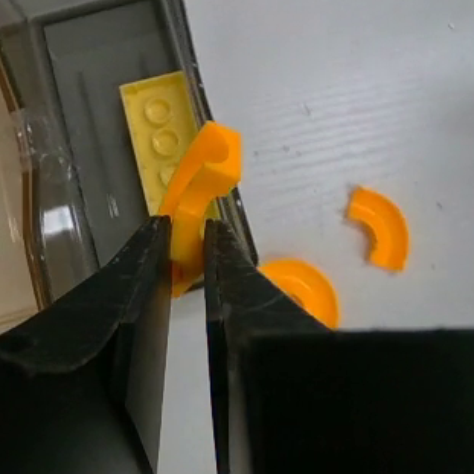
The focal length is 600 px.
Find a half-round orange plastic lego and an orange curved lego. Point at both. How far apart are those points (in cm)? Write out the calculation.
Half-round orange plastic lego: at (297, 278), depth ≈ 27.8 cm
Orange curved lego: at (368, 209), depth ≈ 28.5 cm
Difference across the image ≈ 4.7 cm
Depth difference = 28.5 - 27.8 = 0.7 cm
Straight-line distance = sqrt(difference across the image^2 + depth difference^2) = sqrt(4.7^2 + 0.7^2) = 4.8 cm
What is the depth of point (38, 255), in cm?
22.4
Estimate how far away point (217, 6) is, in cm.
31.0
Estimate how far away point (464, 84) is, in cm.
30.1
